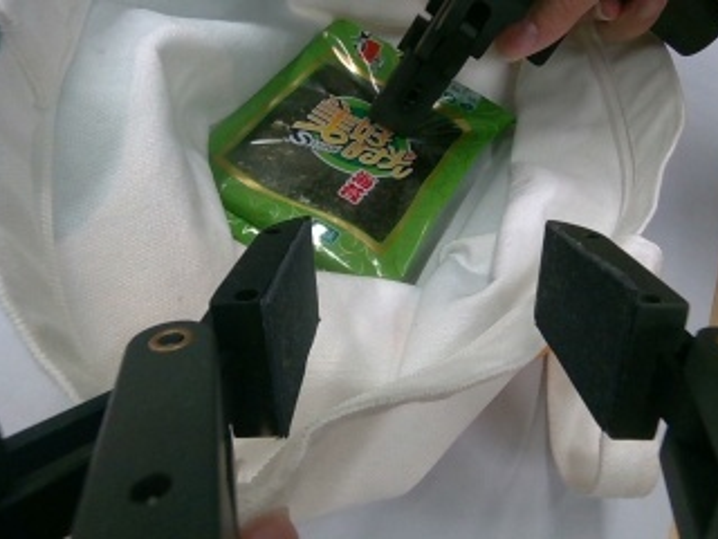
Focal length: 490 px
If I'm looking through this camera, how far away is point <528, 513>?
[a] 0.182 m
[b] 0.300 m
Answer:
a
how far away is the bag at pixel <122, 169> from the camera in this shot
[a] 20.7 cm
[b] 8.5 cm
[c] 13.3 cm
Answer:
c
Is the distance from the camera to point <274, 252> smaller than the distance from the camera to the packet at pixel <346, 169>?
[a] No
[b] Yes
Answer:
b
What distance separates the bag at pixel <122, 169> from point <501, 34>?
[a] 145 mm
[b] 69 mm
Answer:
a
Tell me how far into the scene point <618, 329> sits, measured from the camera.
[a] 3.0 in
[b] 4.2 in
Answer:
a
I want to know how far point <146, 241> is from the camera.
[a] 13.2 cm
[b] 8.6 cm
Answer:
a
